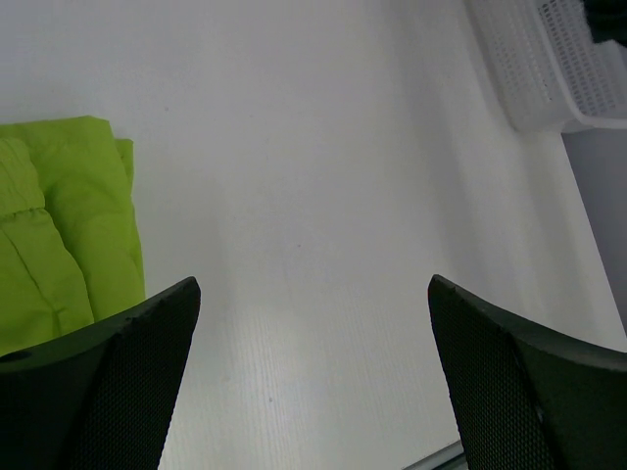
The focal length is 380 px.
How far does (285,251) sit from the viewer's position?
0.371m

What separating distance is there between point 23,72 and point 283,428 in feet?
1.171

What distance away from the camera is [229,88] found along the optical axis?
38.8 cm

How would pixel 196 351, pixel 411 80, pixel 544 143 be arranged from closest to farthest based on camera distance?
pixel 196 351 → pixel 411 80 → pixel 544 143

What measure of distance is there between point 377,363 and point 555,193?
1.562ft

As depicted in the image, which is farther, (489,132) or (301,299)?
(489,132)

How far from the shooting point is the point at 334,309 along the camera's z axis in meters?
0.380

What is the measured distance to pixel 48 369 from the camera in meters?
0.067

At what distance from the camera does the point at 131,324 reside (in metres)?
0.098

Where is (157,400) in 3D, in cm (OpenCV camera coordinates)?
(-4.6, 4.9, 11.2)

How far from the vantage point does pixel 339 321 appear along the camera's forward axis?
1.246 feet

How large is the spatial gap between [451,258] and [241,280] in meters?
0.274

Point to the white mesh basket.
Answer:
(549, 64)

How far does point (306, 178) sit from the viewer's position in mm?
405

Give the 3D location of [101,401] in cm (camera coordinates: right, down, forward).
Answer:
(-4.6, 3.7, 8.3)

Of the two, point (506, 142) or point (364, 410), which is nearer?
point (364, 410)

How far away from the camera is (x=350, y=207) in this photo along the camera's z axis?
423 millimetres

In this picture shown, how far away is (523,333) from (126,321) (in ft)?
0.325
